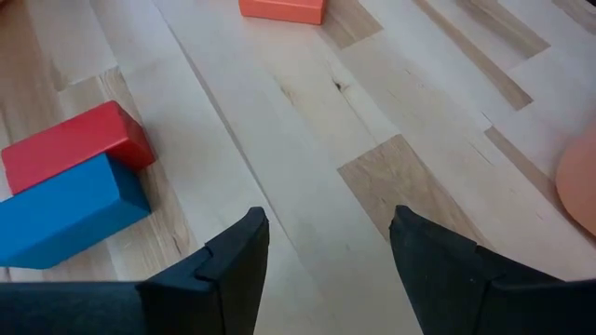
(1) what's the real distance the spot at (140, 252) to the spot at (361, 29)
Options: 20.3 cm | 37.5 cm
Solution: 20.3 cm
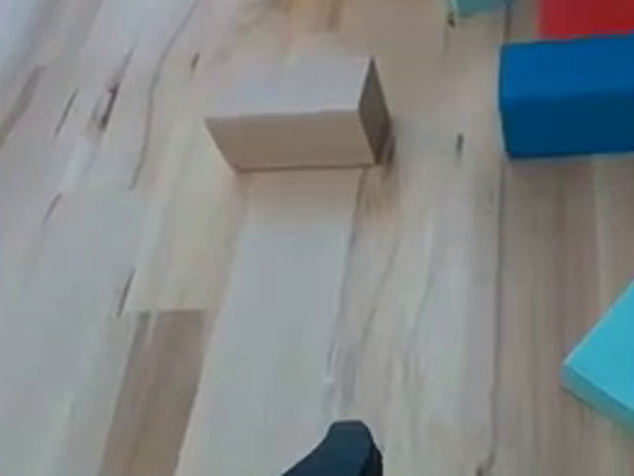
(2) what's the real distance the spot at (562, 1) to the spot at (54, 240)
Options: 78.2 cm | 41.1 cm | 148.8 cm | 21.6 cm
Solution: 21.6 cm
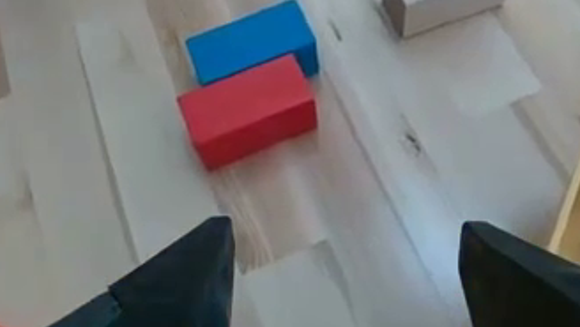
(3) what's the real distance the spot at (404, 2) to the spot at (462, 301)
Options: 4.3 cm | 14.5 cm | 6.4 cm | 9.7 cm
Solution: 14.5 cm
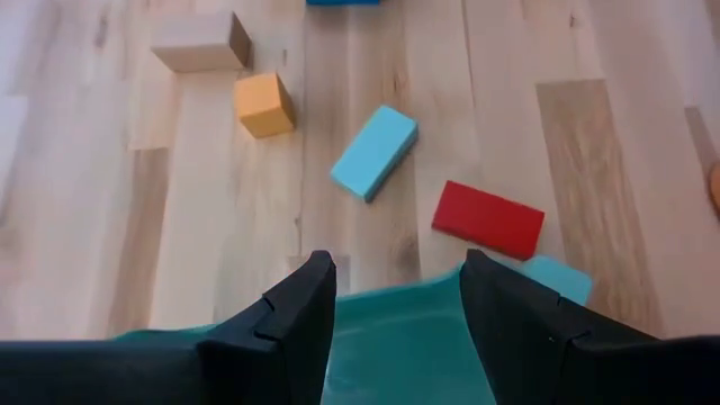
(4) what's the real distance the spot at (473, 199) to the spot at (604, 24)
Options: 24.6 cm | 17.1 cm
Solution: 17.1 cm
